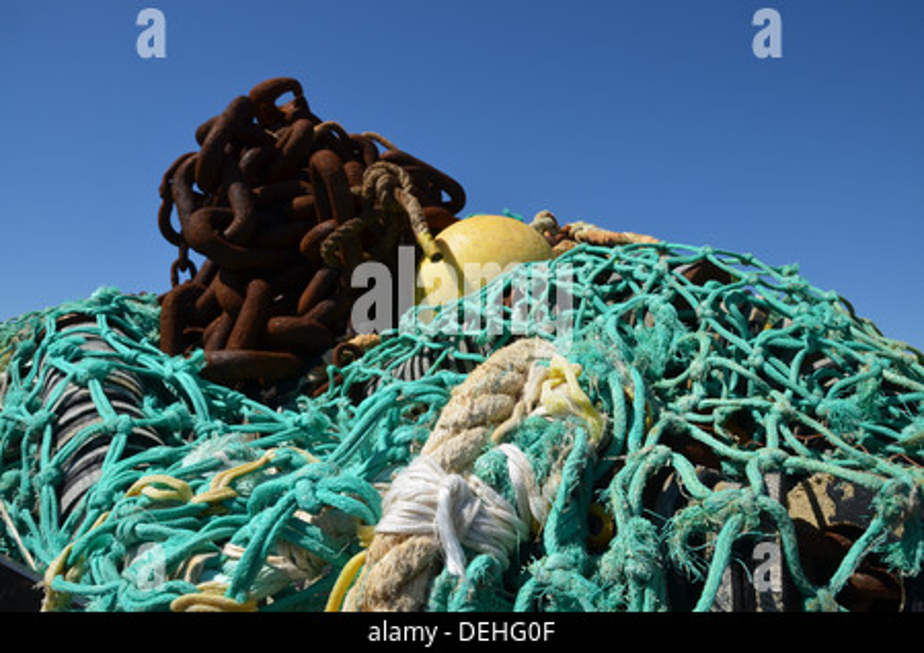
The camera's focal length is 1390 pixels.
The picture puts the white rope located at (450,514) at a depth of one hundred seventy-three centimetres.
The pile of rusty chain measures fifty-nine centimetres across.
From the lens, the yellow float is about two hundred sixty-one centimetres away.
